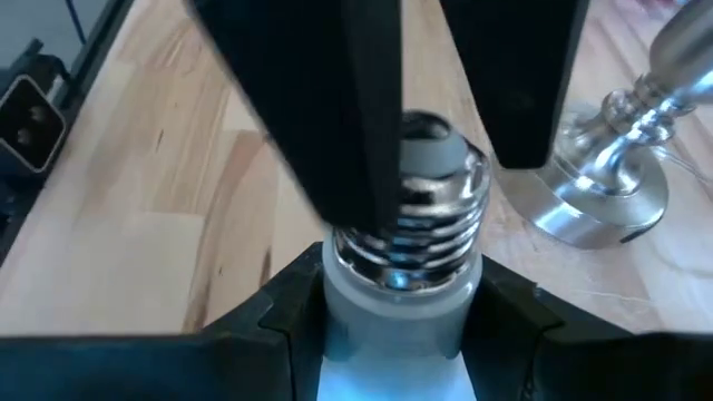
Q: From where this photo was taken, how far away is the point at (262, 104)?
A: 4.5 centimetres
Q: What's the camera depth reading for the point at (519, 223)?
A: 25.9 centimetres
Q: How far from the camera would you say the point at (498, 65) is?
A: 8.6 centimetres
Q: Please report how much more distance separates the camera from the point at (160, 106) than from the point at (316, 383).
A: 17.9 centimetres
